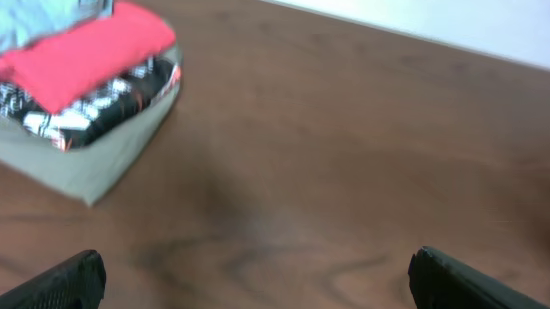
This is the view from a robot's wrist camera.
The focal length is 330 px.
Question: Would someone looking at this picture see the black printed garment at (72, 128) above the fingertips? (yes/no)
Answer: Yes.

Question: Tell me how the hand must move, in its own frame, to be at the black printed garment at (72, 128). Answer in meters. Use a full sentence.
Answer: The hand-frame displacement from the fingertips to the black printed garment at (72, 128) is 0.199 m left, 0.059 m down and 0.249 m forward.

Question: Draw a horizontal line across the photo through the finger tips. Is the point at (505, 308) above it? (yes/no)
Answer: No.

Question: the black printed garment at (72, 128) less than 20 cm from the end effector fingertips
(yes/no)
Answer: No.

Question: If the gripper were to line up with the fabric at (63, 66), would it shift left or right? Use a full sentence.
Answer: For alignment with the fabric at (63, 66), the direction of travel is left.

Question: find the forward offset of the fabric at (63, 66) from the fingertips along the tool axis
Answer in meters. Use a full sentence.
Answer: The approach depth from the fingertips to the fabric at (63, 66) is about 0.280 m.

